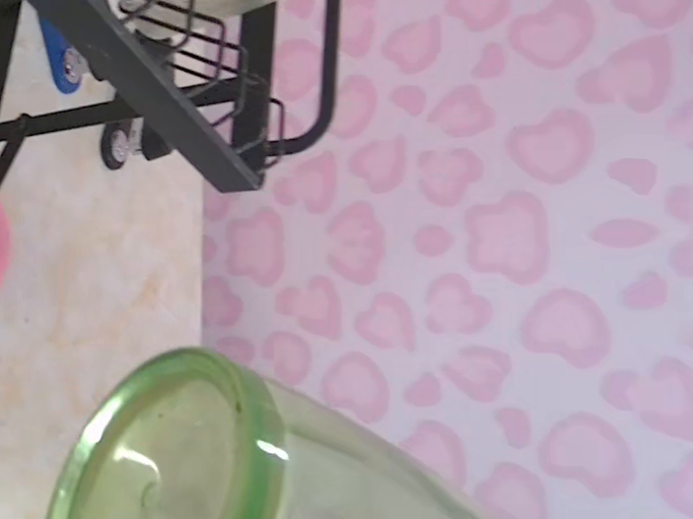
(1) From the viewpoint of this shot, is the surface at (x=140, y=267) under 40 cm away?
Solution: No
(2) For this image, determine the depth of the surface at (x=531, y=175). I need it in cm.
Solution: Approximately 80.0 cm
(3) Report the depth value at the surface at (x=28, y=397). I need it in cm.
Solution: Approximately 49.3 cm
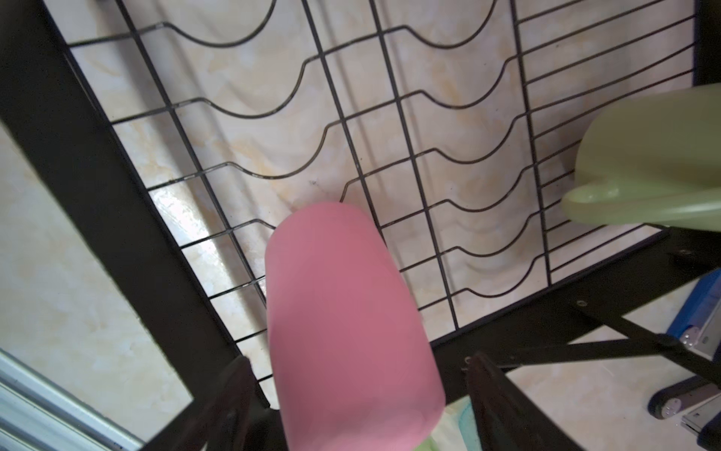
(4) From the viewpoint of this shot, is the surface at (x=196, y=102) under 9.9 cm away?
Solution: No
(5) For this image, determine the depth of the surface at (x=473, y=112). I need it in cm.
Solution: Approximately 18.8 cm
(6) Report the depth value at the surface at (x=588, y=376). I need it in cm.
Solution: Approximately 29.0 cm
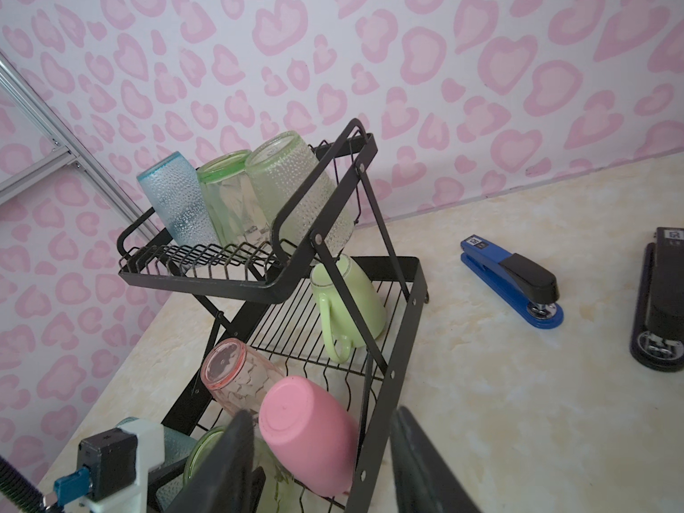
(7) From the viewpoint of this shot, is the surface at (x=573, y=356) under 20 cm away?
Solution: No
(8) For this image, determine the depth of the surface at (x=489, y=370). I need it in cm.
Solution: Approximately 35.4 cm
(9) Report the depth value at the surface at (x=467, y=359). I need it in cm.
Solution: Approximately 37.2 cm
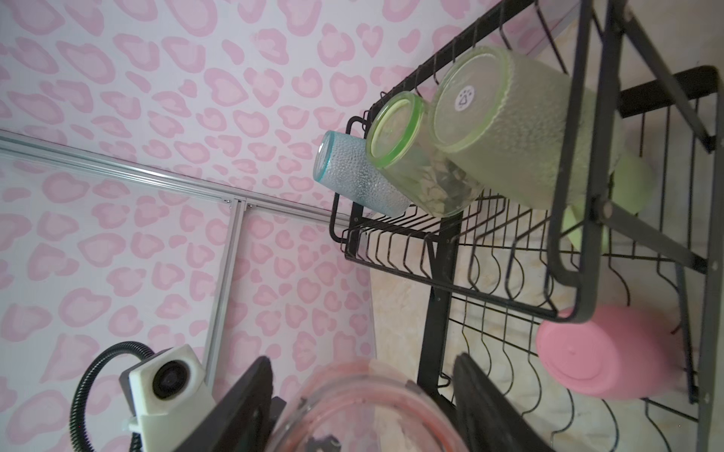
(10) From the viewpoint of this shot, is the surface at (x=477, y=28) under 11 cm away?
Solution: No
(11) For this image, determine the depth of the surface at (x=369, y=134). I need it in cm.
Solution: Approximately 23.7 cm
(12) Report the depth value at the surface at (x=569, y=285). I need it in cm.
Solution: Approximately 11.6 cm
